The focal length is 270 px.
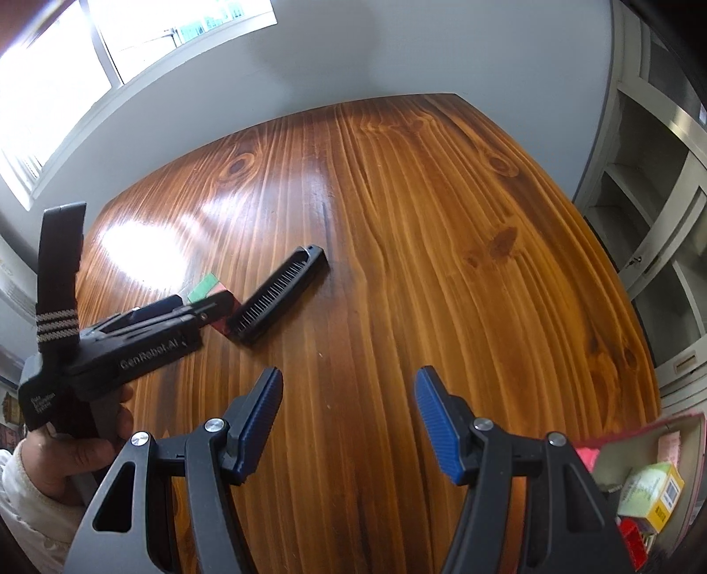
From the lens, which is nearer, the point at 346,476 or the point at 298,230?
the point at 346,476

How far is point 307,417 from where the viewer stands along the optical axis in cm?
17.5

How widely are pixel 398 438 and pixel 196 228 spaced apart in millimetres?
333

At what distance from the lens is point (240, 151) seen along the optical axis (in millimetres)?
408

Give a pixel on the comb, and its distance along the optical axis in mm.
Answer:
(279,296), 210 mm

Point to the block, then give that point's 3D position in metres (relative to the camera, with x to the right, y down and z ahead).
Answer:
(204, 287), at (-0.123, -0.013, 0.210)

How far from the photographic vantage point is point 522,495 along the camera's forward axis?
0.119m

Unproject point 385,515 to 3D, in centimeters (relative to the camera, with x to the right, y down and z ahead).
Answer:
(2.4, 13.6, 13.3)

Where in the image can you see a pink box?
(669, 447)

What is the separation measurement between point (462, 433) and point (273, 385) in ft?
0.247

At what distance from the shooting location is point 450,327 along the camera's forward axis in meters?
0.190

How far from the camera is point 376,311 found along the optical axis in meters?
0.207

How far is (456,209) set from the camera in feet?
0.811

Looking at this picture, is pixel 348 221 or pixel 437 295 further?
pixel 348 221

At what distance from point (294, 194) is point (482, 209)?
0.212 metres

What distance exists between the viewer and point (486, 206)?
0.243 metres

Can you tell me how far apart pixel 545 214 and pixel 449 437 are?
274 millimetres

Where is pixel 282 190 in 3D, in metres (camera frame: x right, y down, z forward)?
(-0.082, -0.138, 0.310)

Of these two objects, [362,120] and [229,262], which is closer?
[229,262]

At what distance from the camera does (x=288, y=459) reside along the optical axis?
16.2 centimetres
